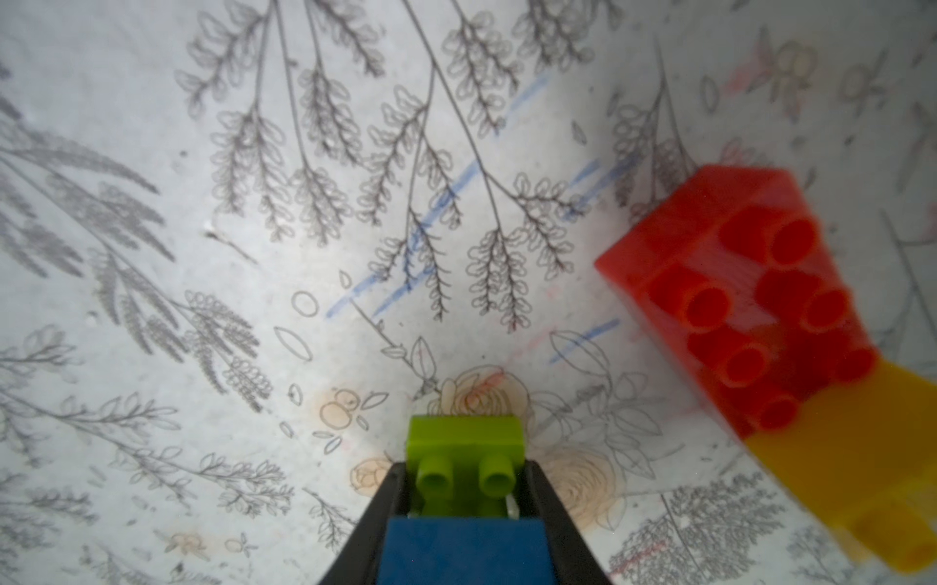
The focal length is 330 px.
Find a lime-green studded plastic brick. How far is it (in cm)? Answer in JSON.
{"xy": [463, 452], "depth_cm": 8.6}
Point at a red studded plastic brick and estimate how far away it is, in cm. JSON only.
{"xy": [723, 266], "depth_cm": 6.1}
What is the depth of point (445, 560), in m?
0.062
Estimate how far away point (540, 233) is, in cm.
7.6
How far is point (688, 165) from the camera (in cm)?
7.2
